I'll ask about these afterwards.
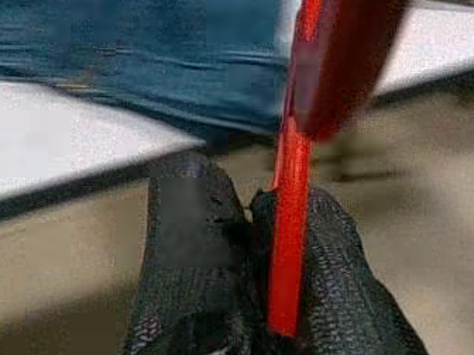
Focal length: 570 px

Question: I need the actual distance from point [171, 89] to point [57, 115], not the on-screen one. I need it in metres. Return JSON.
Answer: {"estimate_m": 0.067}

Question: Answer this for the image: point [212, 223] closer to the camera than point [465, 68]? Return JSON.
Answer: {"estimate": true}

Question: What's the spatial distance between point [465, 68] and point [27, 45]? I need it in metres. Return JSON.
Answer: {"estimate_m": 0.272}

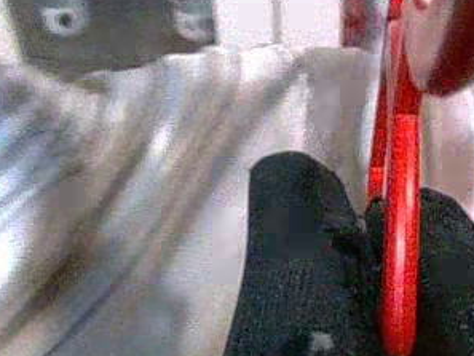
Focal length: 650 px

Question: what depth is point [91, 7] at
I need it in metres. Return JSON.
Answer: {"estimate_m": 0.802}

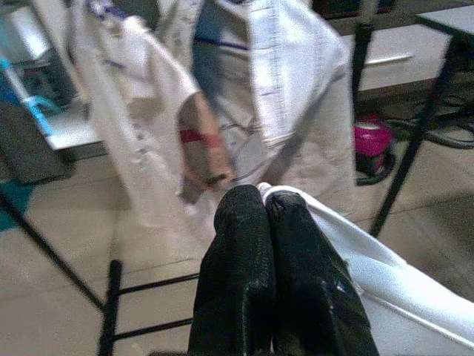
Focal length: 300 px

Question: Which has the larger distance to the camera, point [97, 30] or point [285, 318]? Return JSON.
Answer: {"estimate": "point [97, 30]"}

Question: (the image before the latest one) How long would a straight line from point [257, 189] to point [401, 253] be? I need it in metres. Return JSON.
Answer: {"estimate_m": 0.026}

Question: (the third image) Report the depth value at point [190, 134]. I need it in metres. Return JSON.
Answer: {"estimate_m": 0.402}

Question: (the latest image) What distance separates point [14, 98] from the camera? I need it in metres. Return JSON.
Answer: {"estimate_m": 1.054}

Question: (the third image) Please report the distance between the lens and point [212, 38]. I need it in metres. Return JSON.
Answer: {"estimate_m": 0.472}

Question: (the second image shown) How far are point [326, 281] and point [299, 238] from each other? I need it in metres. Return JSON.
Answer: {"estimate_m": 0.008}

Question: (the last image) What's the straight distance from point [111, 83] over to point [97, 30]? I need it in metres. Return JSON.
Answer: {"estimate_m": 0.072}

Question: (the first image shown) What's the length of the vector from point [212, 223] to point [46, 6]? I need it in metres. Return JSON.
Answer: {"estimate_m": 0.342}

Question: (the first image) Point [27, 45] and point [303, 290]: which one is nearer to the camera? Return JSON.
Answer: {"estimate": "point [303, 290]"}

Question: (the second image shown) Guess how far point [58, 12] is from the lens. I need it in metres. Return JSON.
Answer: {"estimate_m": 0.811}

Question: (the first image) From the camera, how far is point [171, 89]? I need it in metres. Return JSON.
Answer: {"estimate_m": 0.300}

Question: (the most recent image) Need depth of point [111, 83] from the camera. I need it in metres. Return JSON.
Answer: {"estimate_m": 0.450}

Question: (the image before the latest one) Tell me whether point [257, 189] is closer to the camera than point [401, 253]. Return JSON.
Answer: {"estimate": false}

